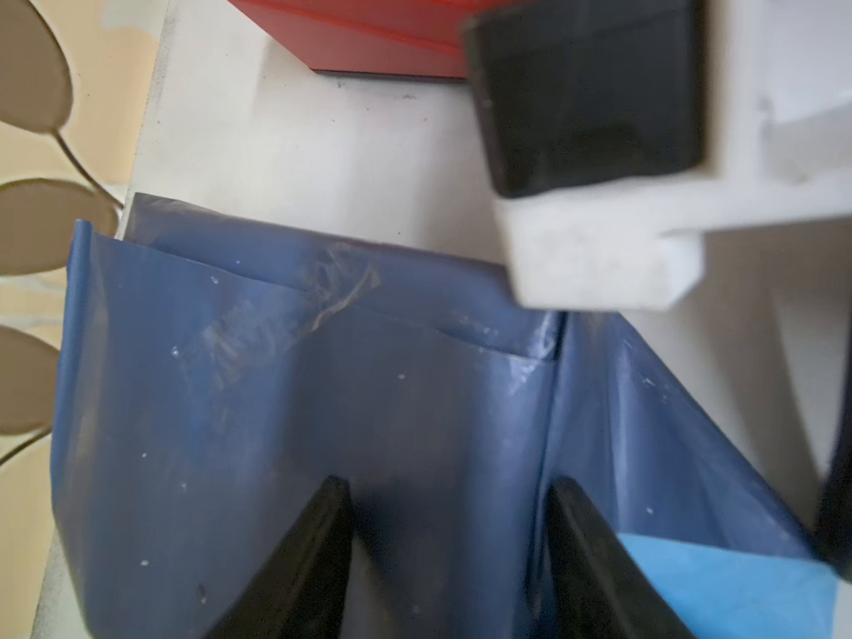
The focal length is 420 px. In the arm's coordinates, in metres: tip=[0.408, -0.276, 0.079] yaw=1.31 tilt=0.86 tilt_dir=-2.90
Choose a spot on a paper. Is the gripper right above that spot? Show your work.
Paper: pixel (307, 409)
Where the gripper would land: (450, 499)
Gap right in the image ≈ -0.032 m
Gap up in the image ≈ 0.017 m
Image right, in the arm's axes = (cos(yaw), sin(yaw)) = (cos(1.31), sin(1.31)) = (0.258, 0.966)
Image up, in the arm's axes = (-sin(yaw), cos(yaw)) = (-0.966, 0.258)
Move = gap right × image right + gap up × image up = -0.032 × (0.258, 0.966) + 0.017 × (-0.966, 0.258) = (-0.025, -0.027) m
Goal = tip + move = (0.408, -0.276) + (-0.025, -0.027) = (0.383, -0.303) m
Distance to move = √((-0.025)² + (-0.027)²) = 0.037 m
Lined up (within 0.02 m)? 0.037 ≥ 0.02, so no
